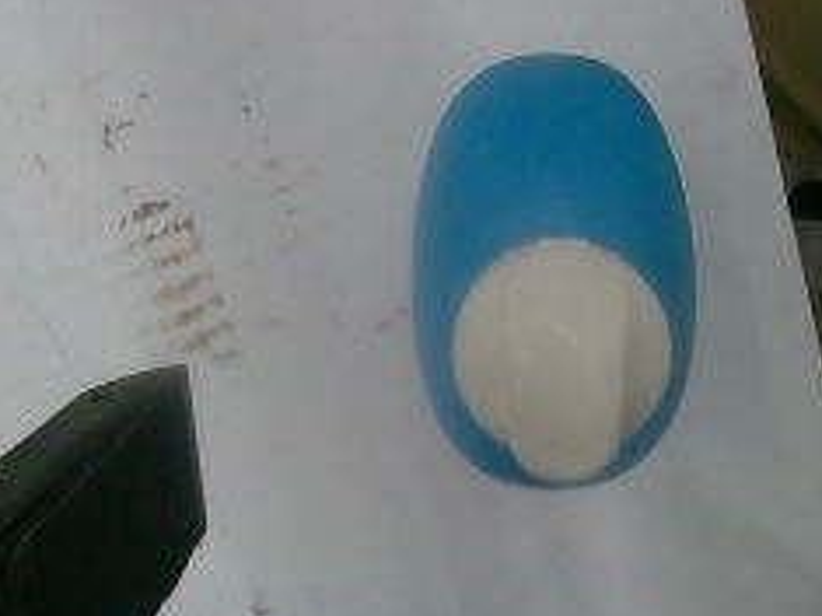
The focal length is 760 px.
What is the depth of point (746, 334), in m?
0.310
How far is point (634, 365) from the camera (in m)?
0.114
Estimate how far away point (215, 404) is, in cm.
32.9
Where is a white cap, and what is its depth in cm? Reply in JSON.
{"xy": [561, 344], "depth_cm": 11.0}
